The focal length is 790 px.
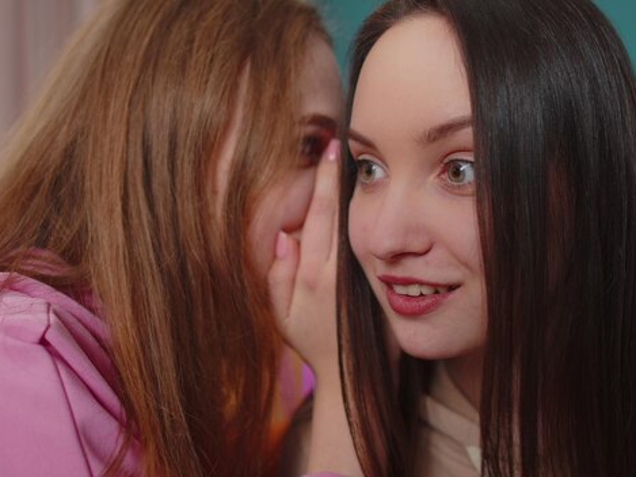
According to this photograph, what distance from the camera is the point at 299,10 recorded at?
40.8 inches

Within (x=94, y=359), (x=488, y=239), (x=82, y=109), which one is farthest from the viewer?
(x=82, y=109)

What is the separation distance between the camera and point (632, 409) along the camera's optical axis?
2.46 ft

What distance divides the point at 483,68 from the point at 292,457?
59 centimetres

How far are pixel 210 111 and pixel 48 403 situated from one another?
37cm

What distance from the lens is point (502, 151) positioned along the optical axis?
647 mm

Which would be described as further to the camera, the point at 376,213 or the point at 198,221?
the point at 198,221

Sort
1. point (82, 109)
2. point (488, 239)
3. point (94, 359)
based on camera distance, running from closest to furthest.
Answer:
1. point (488, 239)
2. point (94, 359)
3. point (82, 109)

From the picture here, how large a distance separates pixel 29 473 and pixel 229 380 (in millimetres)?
312

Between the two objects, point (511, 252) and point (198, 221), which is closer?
point (511, 252)

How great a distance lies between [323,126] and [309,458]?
405 millimetres

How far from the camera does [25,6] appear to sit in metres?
2.06

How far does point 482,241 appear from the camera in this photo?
665mm

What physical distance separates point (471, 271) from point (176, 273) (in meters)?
0.35

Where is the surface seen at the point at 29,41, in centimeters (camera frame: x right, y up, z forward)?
(-74, 51, 206)

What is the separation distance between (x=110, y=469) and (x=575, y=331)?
44 centimetres

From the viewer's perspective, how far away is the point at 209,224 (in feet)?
2.99

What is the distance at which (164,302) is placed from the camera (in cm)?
86

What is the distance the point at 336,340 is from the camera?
0.93 meters

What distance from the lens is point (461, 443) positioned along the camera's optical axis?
0.89m

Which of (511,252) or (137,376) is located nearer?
(511,252)

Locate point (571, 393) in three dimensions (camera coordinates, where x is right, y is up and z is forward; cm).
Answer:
(24, -15, 74)

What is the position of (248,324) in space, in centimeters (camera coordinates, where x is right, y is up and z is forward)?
(-8, -10, 95)
